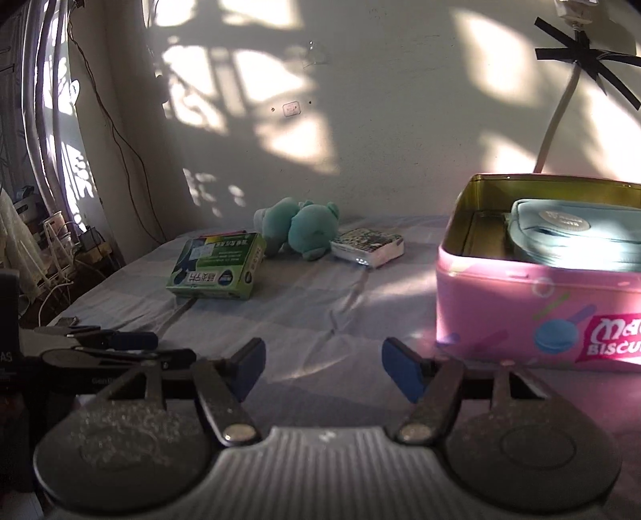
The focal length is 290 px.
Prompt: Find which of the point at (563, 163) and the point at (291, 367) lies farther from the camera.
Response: The point at (563, 163)

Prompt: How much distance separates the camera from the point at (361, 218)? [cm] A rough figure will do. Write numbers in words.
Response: Fifty-two centimetres

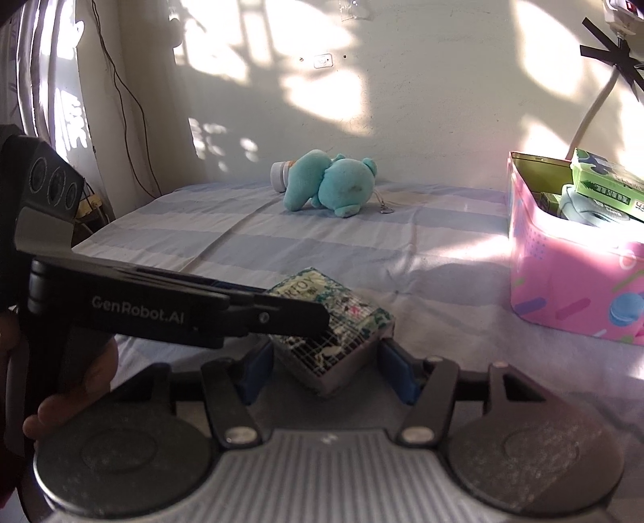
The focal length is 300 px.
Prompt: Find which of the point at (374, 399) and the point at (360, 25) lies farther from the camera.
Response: The point at (360, 25)

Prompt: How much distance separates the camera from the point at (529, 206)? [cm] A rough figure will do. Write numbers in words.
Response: Sixteen centimetres

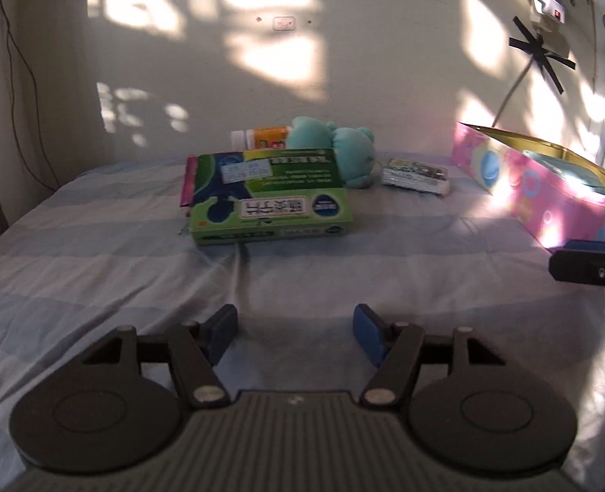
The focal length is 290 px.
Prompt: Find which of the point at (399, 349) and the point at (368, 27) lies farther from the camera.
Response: The point at (368, 27)

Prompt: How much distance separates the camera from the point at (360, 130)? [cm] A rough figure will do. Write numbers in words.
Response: Thirty-four centimetres

